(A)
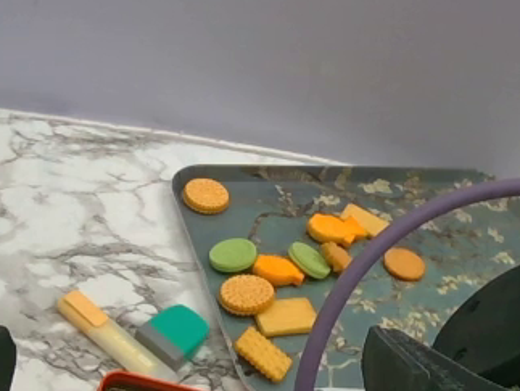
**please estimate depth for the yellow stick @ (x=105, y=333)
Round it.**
Estimated at 0.48m.

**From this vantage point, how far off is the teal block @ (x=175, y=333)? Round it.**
Somewhere near 0.49m.

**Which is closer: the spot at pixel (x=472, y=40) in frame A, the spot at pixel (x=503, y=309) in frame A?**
That's the spot at pixel (x=503, y=309) in frame A.

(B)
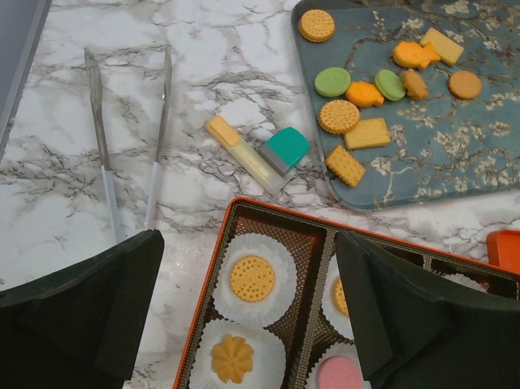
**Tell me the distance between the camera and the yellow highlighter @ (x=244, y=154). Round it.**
Around 0.37m.

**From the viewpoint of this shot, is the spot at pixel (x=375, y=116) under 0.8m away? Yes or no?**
Yes

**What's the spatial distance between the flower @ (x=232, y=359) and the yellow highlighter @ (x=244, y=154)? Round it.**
Around 0.22m.

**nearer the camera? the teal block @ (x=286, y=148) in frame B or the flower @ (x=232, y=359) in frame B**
The nearer one is the flower.

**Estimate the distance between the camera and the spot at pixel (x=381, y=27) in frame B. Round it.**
Maybe 0.45m.

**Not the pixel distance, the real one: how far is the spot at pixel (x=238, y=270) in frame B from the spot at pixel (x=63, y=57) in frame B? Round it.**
The distance is about 0.35m.

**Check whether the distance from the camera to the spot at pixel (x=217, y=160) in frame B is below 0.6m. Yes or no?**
Yes

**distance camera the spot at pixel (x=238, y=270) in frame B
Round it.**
It's about 0.33m away.

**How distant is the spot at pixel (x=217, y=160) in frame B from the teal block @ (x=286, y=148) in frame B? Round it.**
Best guess: 0.08m.

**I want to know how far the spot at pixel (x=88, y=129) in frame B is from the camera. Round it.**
Its depth is about 0.38m.

